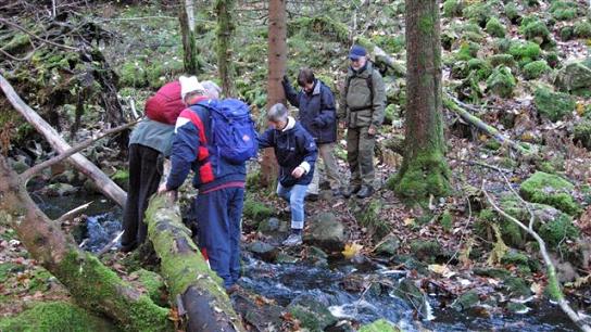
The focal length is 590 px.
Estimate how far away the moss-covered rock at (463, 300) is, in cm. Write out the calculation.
Endpoints: (450, 305), (479, 296)
True size ≈ 34.1 cm
Apparent size = √((479 - 450)² + (305 - 296)²) = 30 px
Distance from the camera = focal length × true size / apparent size = 590 × 34.1 / 30 = 670.6 cm
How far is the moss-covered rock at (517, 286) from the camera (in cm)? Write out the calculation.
Endpoints: (506, 286), (529, 286)
True size ≈ 27.7 cm
Apparent size = 529 - 506 = 23 px
Distance from the camera = focal length × true size / apparent size = 590 × 27.7 / 23 = 710.6 cm
